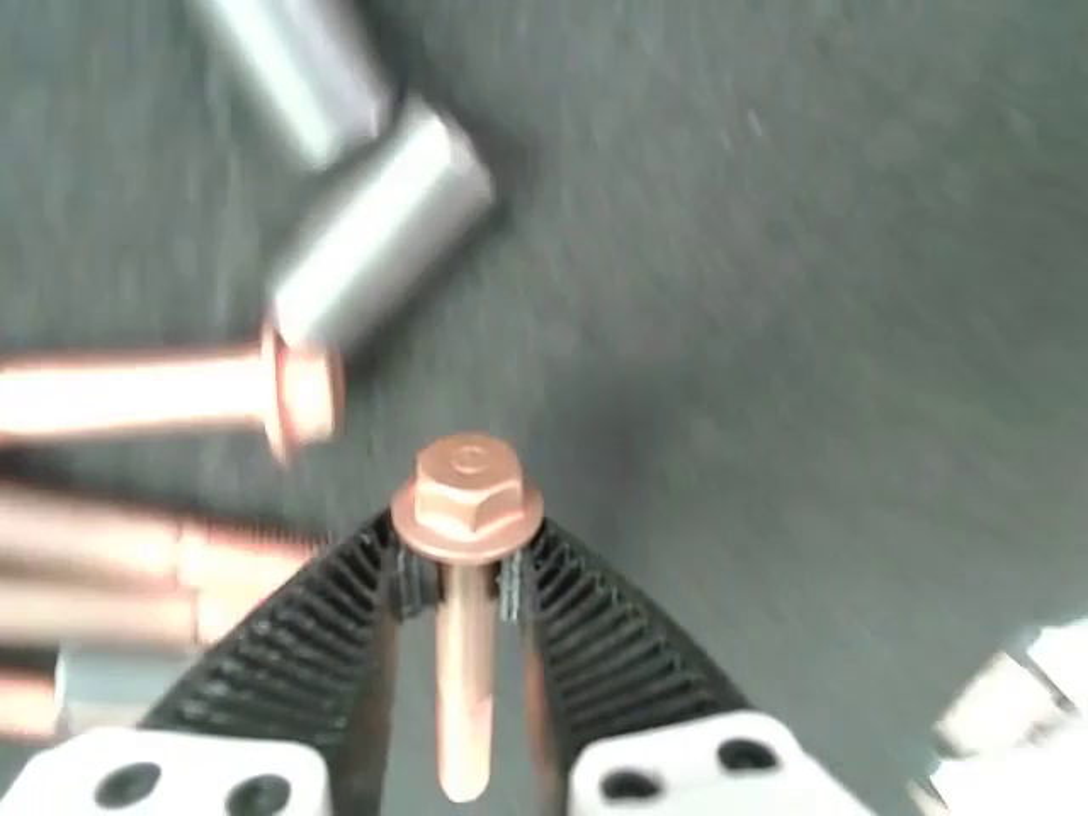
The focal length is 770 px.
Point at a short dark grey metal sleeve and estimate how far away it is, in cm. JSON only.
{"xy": [398, 211], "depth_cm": 12.3}
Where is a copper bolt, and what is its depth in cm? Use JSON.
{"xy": [470, 510], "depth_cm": 11.2}
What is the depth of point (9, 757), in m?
0.179
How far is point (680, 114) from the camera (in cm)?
13.3
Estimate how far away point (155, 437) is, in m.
0.148
